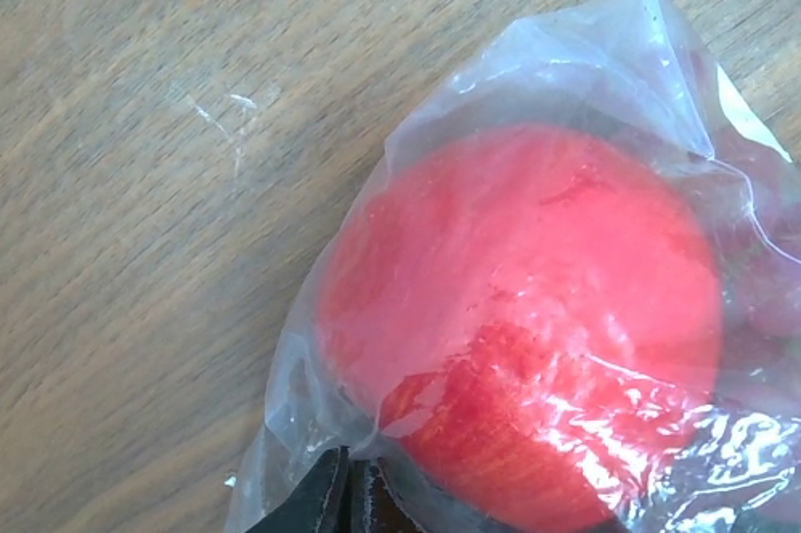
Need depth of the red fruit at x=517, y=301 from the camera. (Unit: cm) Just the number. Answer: 10.3
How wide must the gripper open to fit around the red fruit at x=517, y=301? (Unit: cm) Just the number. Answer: 7.2
